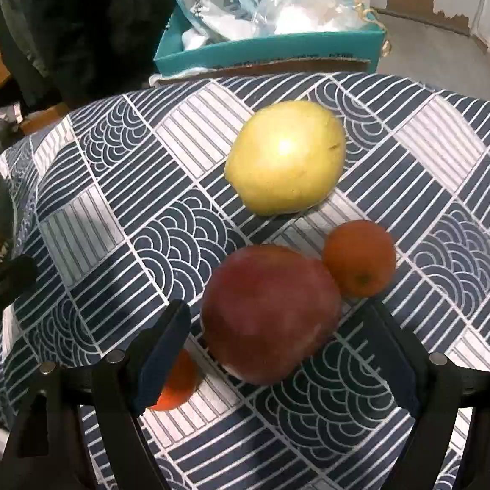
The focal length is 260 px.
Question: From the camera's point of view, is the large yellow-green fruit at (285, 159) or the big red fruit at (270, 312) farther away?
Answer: the large yellow-green fruit

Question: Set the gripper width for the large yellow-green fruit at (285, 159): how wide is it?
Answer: 0.07 m

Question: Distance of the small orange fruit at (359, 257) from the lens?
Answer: 0.13 m

